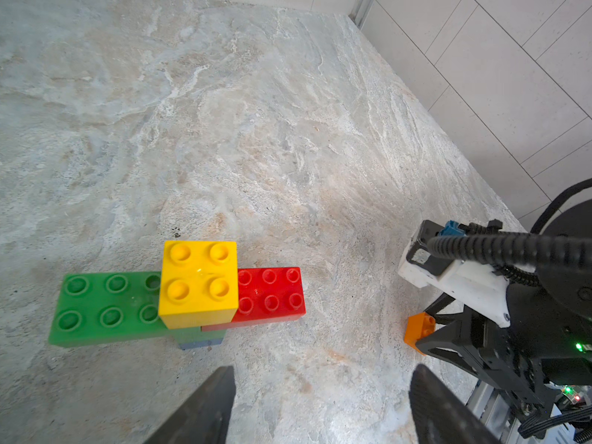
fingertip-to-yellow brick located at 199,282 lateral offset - left by 2.1 in
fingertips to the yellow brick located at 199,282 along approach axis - 1.0 in
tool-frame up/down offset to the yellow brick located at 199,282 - up by 0.8 in
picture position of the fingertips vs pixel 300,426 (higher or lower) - higher
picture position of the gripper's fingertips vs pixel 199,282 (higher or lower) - lower
